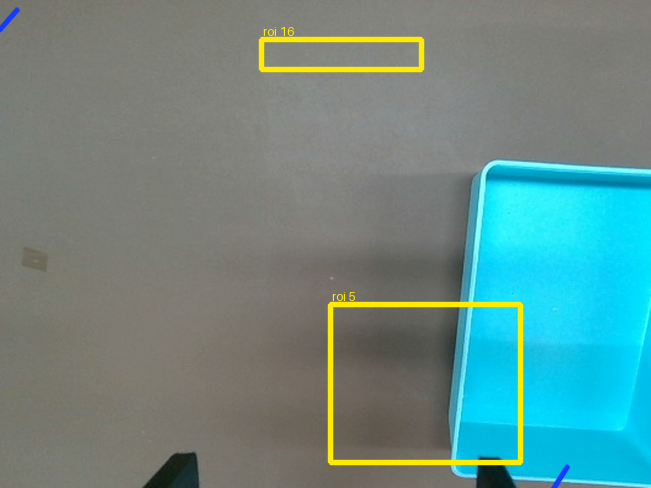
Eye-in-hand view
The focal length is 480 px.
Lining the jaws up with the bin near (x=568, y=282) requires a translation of 23.7 cm to the right and 3.1 cm up.
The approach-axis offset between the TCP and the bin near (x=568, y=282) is 38.0 cm.
